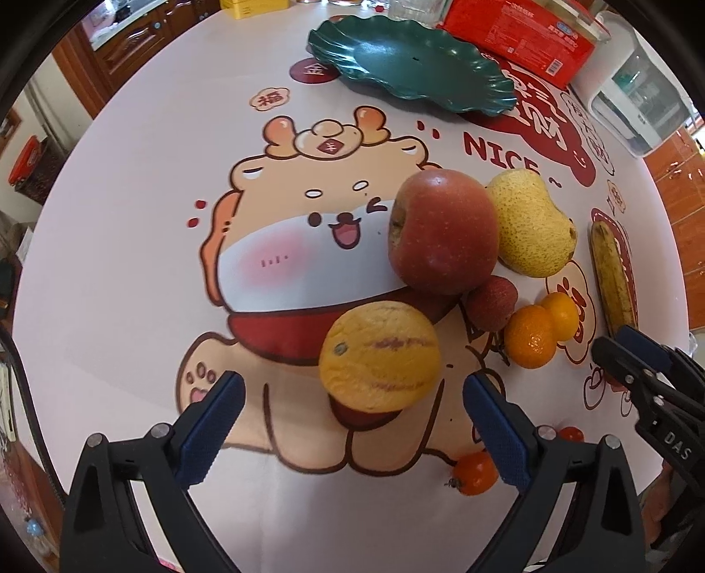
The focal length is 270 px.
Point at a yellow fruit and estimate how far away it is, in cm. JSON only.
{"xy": [380, 355], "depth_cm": 9.8}
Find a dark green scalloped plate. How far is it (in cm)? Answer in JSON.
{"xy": [463, 78], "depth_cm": 21.5}
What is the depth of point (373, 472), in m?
0.134
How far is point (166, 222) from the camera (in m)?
0.152
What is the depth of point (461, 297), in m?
0.161
